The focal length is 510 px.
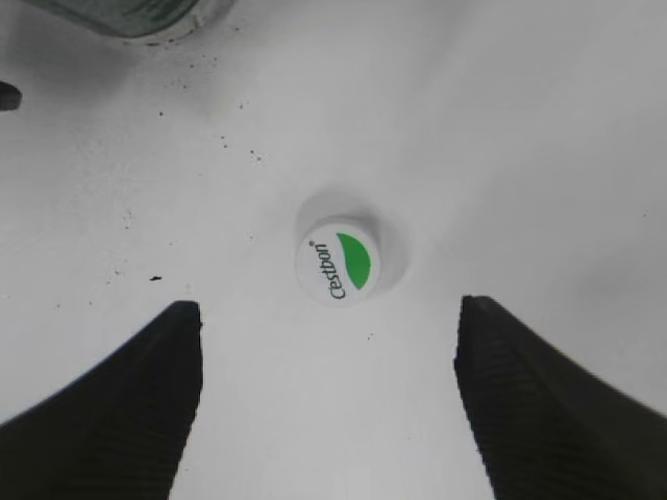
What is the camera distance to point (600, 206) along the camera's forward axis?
17.8cm

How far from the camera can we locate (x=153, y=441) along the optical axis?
92 mm

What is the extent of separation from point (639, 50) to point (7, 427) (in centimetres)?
19.5

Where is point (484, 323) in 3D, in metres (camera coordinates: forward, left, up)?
(0.103, -0.030, -0.018)

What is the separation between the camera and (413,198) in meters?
0.182

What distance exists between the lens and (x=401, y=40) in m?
0.174

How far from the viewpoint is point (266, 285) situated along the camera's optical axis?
0.191 m

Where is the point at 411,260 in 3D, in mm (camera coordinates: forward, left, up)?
(186, -27, -11)

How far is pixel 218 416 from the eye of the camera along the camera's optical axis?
0.201 metres

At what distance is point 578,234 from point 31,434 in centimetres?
17.0

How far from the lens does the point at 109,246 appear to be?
0.192 m

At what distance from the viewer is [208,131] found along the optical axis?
0.183m

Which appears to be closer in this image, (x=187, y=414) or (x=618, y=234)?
(x=187, y=414)

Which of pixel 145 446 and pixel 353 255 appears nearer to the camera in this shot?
pixel 145 446

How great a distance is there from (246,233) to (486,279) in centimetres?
8.9

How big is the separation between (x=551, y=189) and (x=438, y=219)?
40 millimetres

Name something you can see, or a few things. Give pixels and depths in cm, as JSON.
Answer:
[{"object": "cap", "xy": [339, 259], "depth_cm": 17.6}]

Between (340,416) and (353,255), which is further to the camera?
(340,416)
